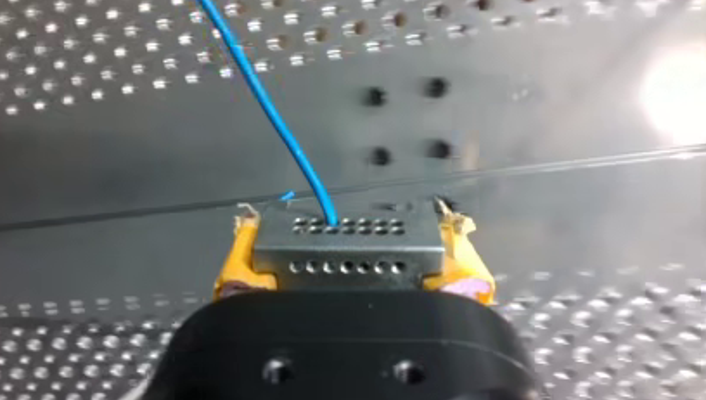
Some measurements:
**Question:** Determine whether the surface at (618, 376) is positioned farther from the camera than the grey connector located at (345, 246).
**Answer:** yes

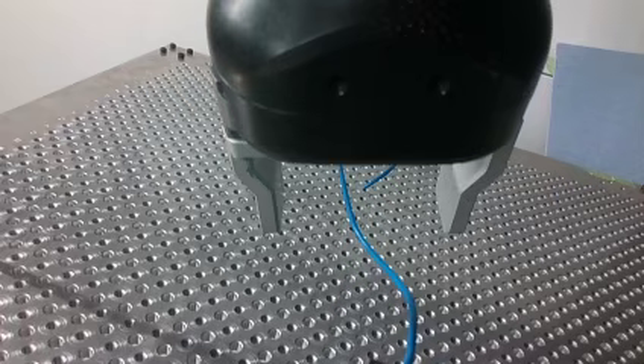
**Question:** Determine whether the surface at (32, 155) is positioned farther from the camera than the surface at (157, 311).
**Answer:** yes

